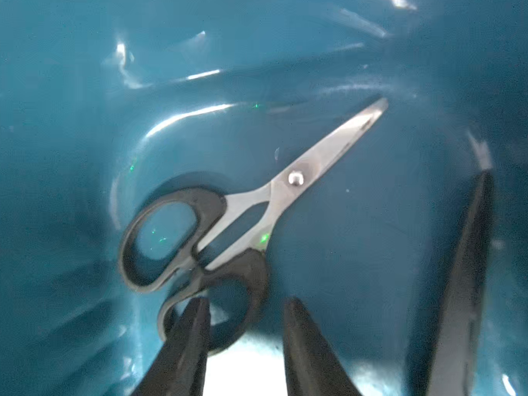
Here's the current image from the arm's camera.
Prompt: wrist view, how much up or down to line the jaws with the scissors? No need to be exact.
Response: 7 millimetres up

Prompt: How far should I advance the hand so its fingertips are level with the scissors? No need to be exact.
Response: approx. 16 millimetres

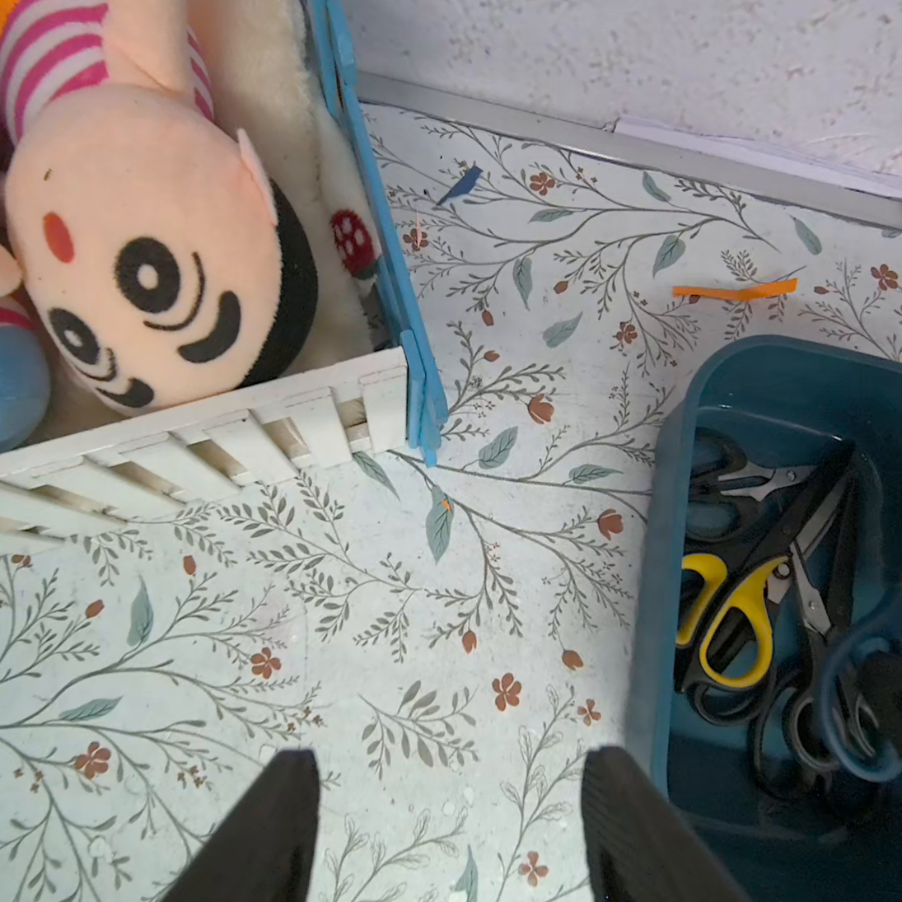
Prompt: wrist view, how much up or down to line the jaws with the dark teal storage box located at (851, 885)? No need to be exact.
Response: 195 millimetres down

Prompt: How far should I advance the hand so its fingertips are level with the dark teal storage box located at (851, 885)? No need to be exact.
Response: approx. 86 millimetres

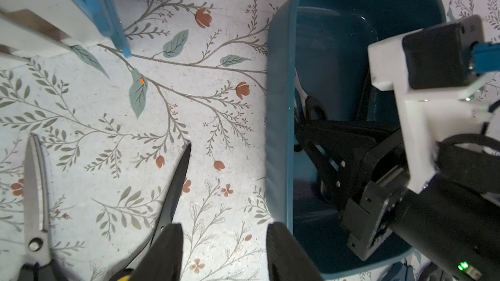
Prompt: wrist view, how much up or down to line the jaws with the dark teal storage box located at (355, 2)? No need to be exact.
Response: 75 millimetres up

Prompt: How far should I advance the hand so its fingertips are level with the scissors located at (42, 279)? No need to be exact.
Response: approx. 40 millimetres

